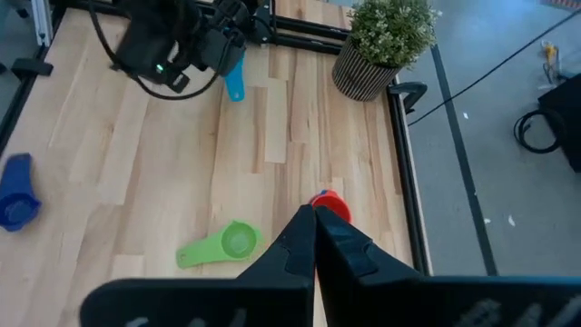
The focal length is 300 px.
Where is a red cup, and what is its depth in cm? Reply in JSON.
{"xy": [328, 195], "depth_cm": 50.6}
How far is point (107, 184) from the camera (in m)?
0.49
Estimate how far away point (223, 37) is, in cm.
43.0
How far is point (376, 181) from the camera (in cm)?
61.9
